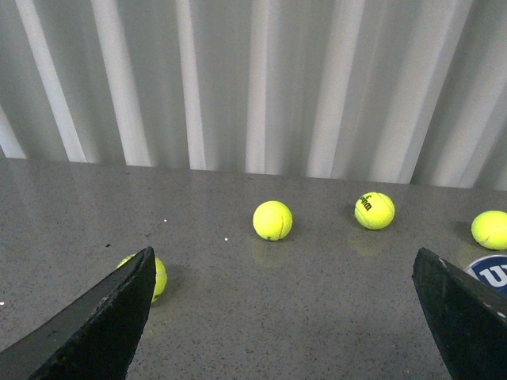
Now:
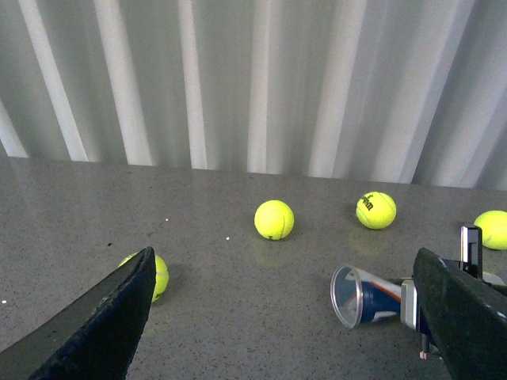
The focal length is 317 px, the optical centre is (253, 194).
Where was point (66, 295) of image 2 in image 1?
[65, 297]
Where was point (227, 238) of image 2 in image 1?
[226, 239]
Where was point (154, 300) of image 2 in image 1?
[153, 300]
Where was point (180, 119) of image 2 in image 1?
[178, 120]
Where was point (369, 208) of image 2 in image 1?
[368, 209]
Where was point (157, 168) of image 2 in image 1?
[155, 169]
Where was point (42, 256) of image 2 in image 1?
[40, 257]
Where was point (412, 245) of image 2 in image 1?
[410, 245]
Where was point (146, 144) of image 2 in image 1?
[144, 145]
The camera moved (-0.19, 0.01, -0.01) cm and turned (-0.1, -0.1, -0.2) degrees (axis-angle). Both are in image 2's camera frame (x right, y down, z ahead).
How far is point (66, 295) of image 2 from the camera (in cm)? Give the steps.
Match in image 1: (65, 297)
Lens distortion: small
Corrected for the turn = (65, 297) rotated by (0.1, 0.1, 0.2) degrees = (65, 296)
Disparity in x = 65 - 66 = -1 px, too small to triangulate
Depth by eye ≈ 42.7 cm
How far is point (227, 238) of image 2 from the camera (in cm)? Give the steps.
Match in image 1: (226, 239)
Lens distortion: small
Corrected for the turn = (226, 239) rotated by (0.1, 0.1, 0.2) degrees = (226, 238)
Disparity in x = 226 - 227 = -1 px, too small to triangulate
Depth by eye ≈ 54.8 cm
